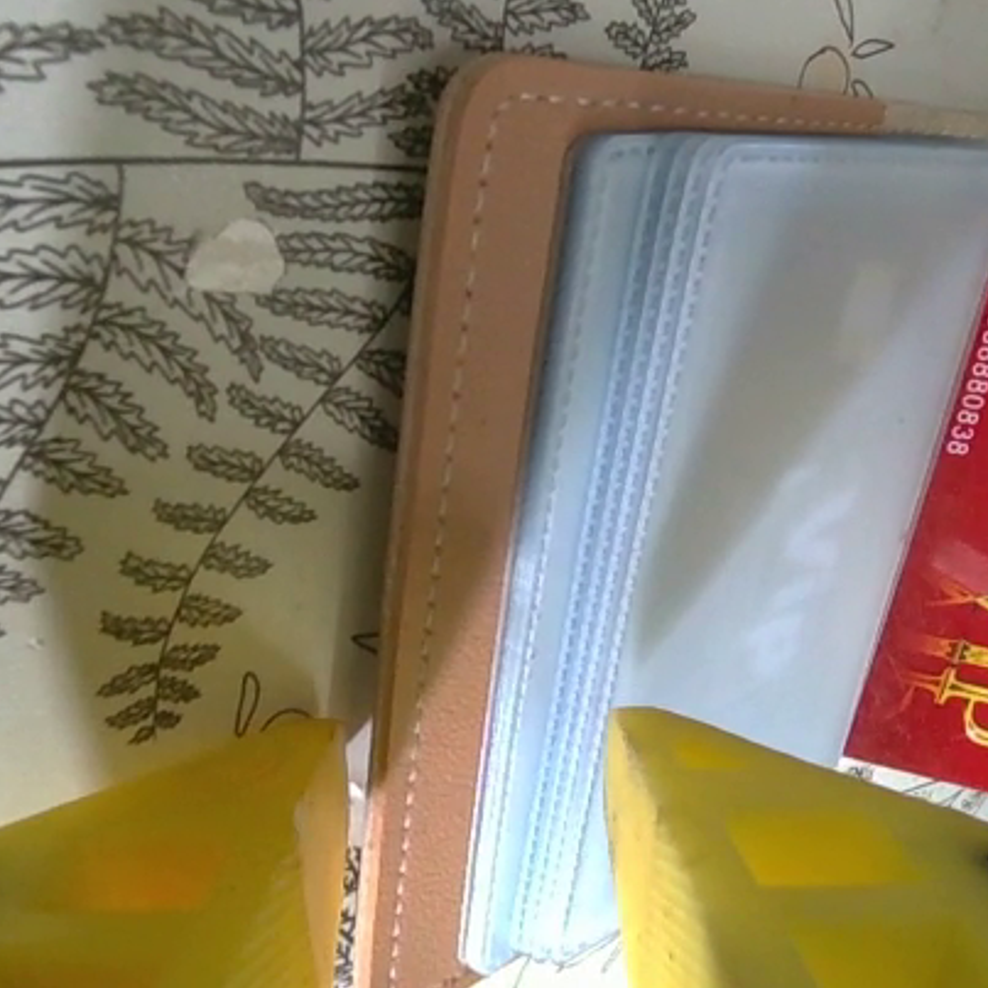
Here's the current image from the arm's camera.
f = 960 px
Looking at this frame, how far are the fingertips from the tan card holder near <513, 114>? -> Roughly 6.1 cm.
